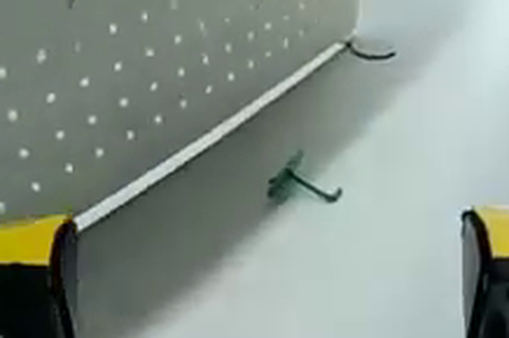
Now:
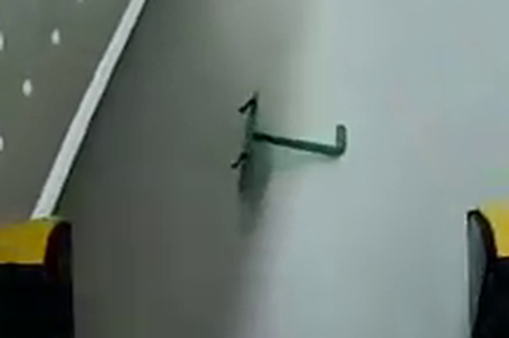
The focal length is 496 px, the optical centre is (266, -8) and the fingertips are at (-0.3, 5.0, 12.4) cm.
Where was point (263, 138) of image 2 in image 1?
[295, 178]
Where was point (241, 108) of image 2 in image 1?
[289, 159]
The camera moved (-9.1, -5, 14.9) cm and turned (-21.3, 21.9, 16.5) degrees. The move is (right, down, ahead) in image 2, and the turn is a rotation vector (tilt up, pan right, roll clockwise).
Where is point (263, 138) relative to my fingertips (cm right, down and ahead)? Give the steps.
In image 1: (295, 178)
Lens distortion: small
With the camera's turn undone = (295, 178) rotated by (21.3, -21.9, -16.5) degrees = (130, 1)
Disparity in y = 1 - 138 = -137 px
Pixels from centre = 1 - (-8) = 9 px
Depth = (focal length * move down - pixels from centre * move ahead) / disparity = (496 * (-5) - 9 * 14.9) / (-137) = (-2480 - 134.1) / (-137) = -2614.1 / (-137) = 19.1 cm
Right of the camera ≈ -0.1 cm
Down from the camera ≈ 5.8 cm
From the fingertips = (right, down, depth) - fingertips = (-0.1, 5.8, 19.1) - (-0.3, 5.0, 12.4) = (0.2, 0.8, 6.7) cm
Between the fingers? no
